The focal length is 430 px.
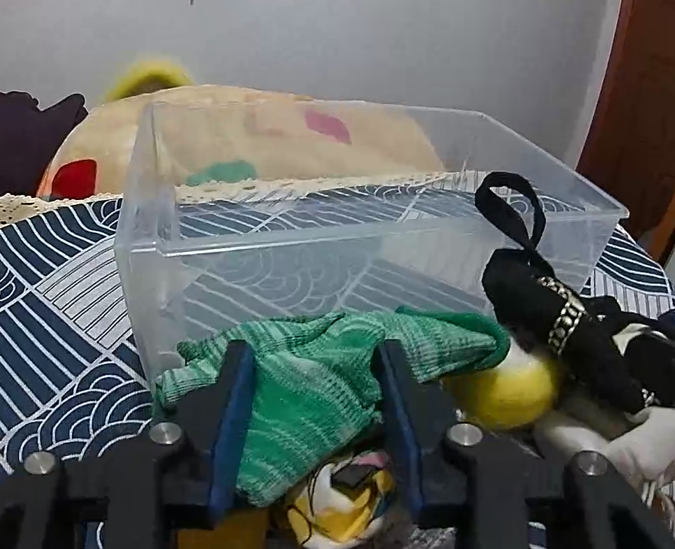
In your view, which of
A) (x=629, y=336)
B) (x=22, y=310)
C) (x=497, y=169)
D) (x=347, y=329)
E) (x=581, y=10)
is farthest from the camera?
(x=581, y=10)

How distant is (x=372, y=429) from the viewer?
0.347 ft

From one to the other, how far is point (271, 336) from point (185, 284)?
37 millimetres

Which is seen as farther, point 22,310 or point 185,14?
point 185,14

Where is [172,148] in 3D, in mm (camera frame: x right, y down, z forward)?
(-107, -82, 258)

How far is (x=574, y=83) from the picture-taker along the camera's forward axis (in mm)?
1929

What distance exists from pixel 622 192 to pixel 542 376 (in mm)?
2304

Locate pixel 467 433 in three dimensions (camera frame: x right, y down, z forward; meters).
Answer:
(0.026, 0.032, 0.079)

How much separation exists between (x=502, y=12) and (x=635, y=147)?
3.221 ft

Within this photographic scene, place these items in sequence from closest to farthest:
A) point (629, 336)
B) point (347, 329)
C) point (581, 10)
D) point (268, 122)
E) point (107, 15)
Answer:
point (347, 329) < point (629, 336) < point (268, 122) < point (107, 15) < point (581, 10)

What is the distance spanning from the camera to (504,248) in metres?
0.178

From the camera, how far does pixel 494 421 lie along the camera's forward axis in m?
0.145

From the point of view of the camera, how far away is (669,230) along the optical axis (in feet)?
3.626

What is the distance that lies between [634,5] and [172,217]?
2.542 metres

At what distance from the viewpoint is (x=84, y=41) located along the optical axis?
44.03 inches

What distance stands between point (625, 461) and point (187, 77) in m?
1.570

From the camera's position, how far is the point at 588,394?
0.147m

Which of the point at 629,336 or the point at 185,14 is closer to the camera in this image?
the point at 629,336

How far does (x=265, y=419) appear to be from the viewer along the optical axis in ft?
0.317

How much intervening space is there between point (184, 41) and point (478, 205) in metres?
1.453

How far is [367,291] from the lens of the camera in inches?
6.65

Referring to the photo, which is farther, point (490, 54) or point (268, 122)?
point (490, 54)

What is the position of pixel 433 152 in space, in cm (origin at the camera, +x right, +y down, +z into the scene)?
(7.9, -9.8, 33.3)
